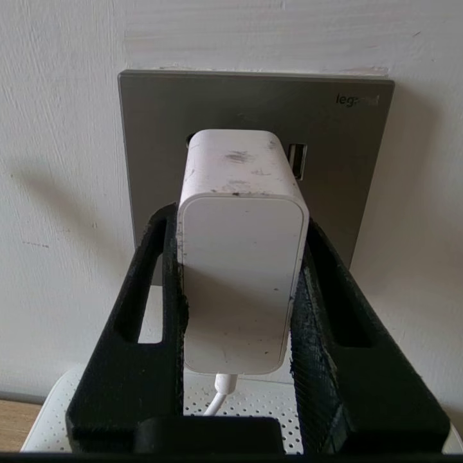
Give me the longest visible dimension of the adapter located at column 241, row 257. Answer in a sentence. The physical length of the adapter located at column 241, row 257 comes to roughly 7.1 cm.
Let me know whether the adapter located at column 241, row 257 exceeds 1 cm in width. yes
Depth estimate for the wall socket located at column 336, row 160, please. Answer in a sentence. The wall socket located at column 336, row 160 sits 13.2 cm from the camera.
